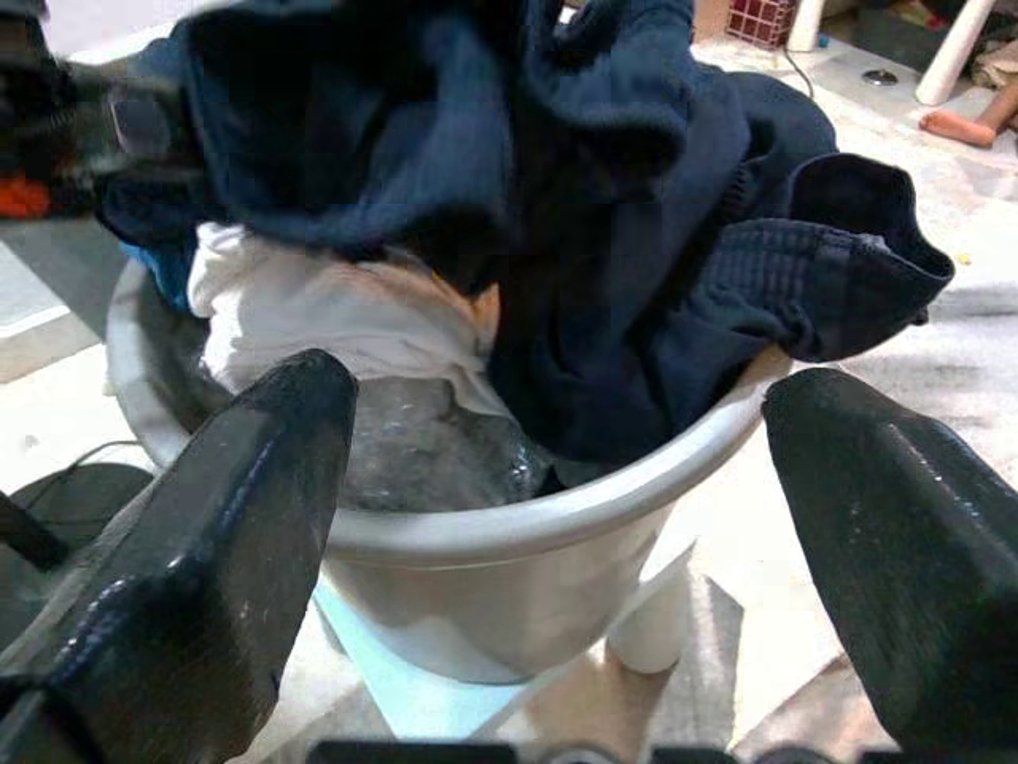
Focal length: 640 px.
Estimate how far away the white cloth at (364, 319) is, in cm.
27.2
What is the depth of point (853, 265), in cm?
23.5
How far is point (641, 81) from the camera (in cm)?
19.9
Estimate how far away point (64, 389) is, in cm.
104.9
